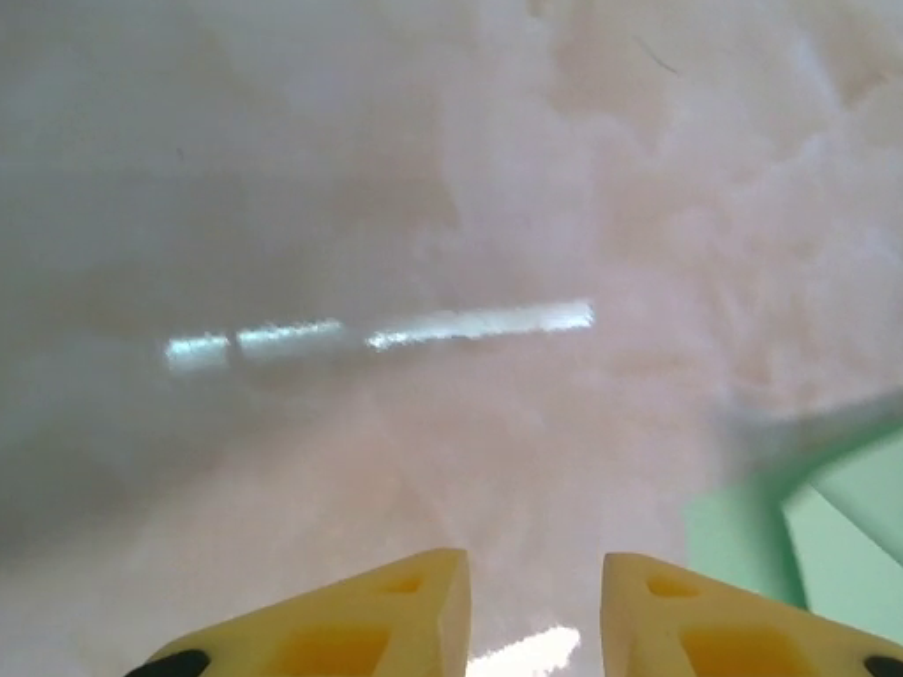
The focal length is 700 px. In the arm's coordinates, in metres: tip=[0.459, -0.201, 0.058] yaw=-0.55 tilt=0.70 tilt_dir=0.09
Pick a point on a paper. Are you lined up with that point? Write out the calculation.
Paper: pixel (861, 538)
Going straight down, the gripper lands at: (414, 507)
Gap right in the image: about 0.134 m
Gap up in the image: about -0.029 m
Image right, in the arm's axes = (cos(yaw), sin(yaw)) = (cos(-0.55), sin(-0.55)) = (0.853, -0.523)
Image up, in the arm's axes = (-sin(yaw), cos(yaw)) = (0.523, 0.853)
Move = gap right * image right + gap up * image up = 0.134 * (0.853, -0.523) + (-0.029) * (0.523, 0.853) = (0.099, -0.095) m
New position = tip + move = (0.459, -0.201) + (0.099, -0.095) = (0.558, -0.296) m
Length of the move = sqrt(0.099^2 + (-0.095)^2) = 0.137 m
Lined up (within 0.02 m)? 0.137 >= 0.02, so no
